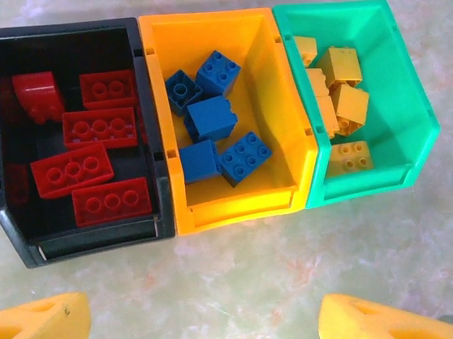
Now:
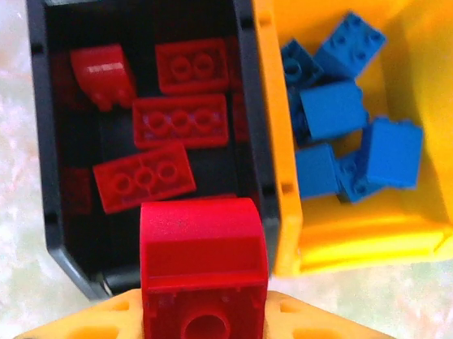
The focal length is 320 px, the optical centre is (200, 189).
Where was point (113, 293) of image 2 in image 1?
[46, 259]
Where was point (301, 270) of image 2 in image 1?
[196, 226]
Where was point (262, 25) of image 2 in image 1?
[148, 54]
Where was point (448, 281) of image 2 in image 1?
[312, 236]
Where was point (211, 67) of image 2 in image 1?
[122, 89]
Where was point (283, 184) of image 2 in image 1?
[168, 152]
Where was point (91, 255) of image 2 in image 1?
[28, 226]
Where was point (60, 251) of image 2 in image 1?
[3, 212]
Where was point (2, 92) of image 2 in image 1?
out of view
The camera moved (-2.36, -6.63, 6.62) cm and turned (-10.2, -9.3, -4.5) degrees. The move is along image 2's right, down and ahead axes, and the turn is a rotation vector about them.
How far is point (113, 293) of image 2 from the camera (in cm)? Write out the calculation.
Match in image 1: (46, 259)
Lens distortion: small
Corrected for the turn = (46, 259) rotated by (10.2, 9.3, 4.5) degrees = (106, 189)
Disparity in y = 189 − 293 = -104 px
Pixels from centre = 189 − 189 = 0 px
Depth = (focal length × move down − pixels from centre × move ahead) / disparity = (320 × (-6.63) − 0 × 6.62) / (-104) = (-2121.6 − 0) / (-104) = -2121.6 / (-104) = 20.4 cm
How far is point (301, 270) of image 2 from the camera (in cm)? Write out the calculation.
Match in image 1: (196, 226)
Lens distortion: small
Corrected for the turn = (196, 226) rotated by (10.2, 9.3, 4.5) degrees = (248, 170)
Disparity in y = 170 − 270 = -100 px
Pixels from centre = 170 − 189 = -19 px
Depth = (focal length × move down − pixels from centre × move ahead) / disparity = (320 × (-6.63) − (-19) × 6.62) / (-100) = (-2121.6 − (-125.78)) / (-100) = -1995.82 / (-100) = 20.0 cm
